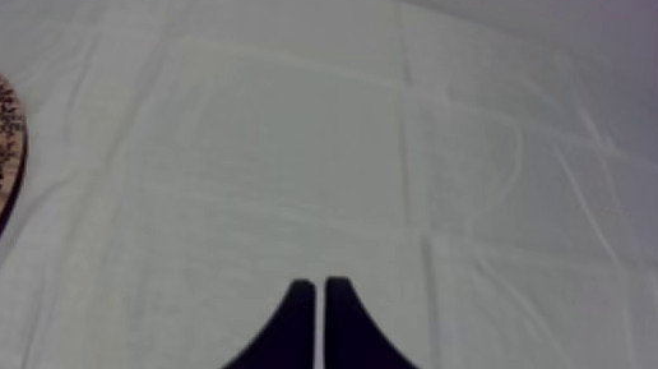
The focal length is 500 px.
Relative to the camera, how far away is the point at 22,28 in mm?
429

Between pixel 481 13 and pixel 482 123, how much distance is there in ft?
0.753

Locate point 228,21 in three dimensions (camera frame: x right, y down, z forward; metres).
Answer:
(-0.105, -0.172, 0.494)

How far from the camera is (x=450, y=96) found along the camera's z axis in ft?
1.595

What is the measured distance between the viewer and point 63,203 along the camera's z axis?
1.001 ft

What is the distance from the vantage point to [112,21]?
1.506 feet

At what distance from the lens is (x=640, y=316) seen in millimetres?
343

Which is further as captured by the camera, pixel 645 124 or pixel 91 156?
pixel 645 124

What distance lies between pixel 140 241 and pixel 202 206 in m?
0.050

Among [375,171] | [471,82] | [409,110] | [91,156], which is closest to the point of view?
[91,156]

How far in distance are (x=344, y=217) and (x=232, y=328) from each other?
0.118 m

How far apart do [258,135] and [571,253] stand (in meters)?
0.274

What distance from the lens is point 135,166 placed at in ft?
1.121

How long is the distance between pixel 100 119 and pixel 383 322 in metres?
0.267

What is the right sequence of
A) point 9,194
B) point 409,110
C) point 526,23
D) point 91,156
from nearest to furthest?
point 9,194 → point 91,156 → point 409,110 → point 526,23

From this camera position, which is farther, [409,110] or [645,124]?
[645,124]

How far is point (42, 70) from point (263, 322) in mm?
312

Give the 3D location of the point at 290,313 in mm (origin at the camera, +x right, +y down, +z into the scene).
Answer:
(-8, 25, 93)

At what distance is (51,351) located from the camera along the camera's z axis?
234 mm

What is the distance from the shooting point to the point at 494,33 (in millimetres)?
614

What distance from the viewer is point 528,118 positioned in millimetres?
495

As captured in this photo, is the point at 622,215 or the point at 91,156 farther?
the point at 622,215

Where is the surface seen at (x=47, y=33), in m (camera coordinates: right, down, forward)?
(-0.285, -0.155, 0.428)
